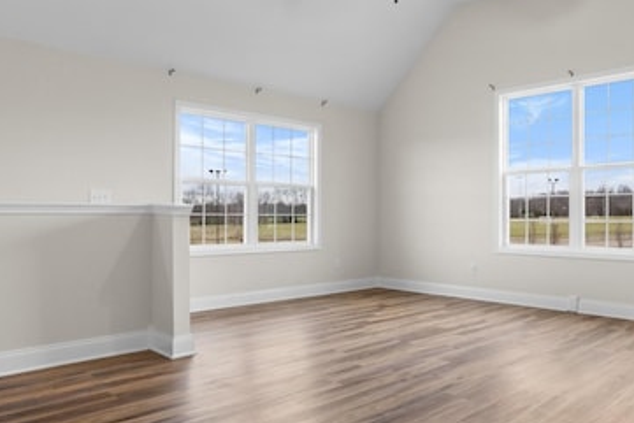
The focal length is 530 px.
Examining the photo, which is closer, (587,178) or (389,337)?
(389,337)

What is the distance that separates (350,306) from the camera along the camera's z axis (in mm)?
5781

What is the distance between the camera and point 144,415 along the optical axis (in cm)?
285

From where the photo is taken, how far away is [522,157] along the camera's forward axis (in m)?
5.67

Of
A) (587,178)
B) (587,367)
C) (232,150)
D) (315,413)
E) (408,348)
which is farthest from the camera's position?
(232,150)

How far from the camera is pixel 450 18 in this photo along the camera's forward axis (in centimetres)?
625

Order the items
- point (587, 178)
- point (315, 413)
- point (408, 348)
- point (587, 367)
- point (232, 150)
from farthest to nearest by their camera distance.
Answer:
point (232, 150)
point (587, 178)
point (408, 348)
point (587, 367)
point (315, 413)

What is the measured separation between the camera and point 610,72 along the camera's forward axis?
4808 millimetres

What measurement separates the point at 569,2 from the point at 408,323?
143 inches

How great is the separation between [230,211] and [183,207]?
2.10m

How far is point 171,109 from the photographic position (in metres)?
5.51

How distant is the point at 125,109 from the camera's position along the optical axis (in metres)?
5.24

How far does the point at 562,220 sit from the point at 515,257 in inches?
26.0

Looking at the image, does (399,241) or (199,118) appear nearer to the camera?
(199,118)

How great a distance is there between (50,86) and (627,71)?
5256 mm

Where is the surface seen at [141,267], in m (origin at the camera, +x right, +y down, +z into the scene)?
(-1.28, 0.41, 4.19)

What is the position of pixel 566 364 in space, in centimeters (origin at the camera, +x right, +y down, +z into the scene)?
(168, 103, 341)

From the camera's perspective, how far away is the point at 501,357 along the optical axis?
3630 mm

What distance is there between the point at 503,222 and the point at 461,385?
315 cm

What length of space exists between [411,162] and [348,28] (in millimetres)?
1912

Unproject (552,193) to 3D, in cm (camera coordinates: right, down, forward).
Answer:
(253, -19, 539)

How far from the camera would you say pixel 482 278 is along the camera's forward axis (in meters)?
5.95

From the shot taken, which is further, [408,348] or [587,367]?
[408,348]
